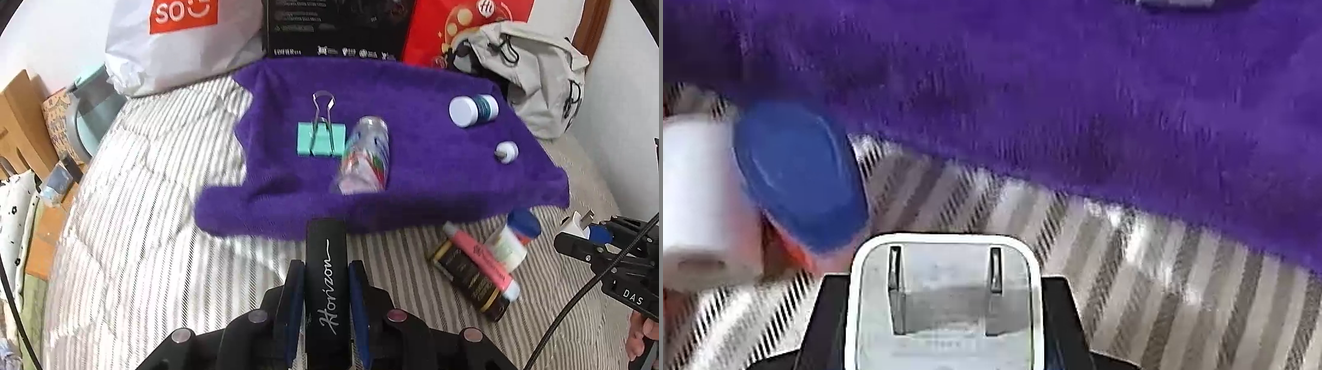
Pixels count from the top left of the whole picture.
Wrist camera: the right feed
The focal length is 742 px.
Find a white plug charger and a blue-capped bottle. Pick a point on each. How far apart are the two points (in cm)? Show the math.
White plug charger: at (946, 333), depth ≈ 9.7 cm
Blue-capped bottle: at (805, 183), depth ≈ 14.3 cm
Gap across the image ≈ 3.2 cm
Depth gap = 14.3 − 9.7 = 4.6 cm
Total distance = √(gap across the image² + depth gap²) = √(3.2² + 4.6²) = 5.6 cm
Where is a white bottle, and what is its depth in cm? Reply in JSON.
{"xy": [697, 207], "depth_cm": 15.0}
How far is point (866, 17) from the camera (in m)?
0.16
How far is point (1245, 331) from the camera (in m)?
0.15
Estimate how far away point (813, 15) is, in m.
0.16
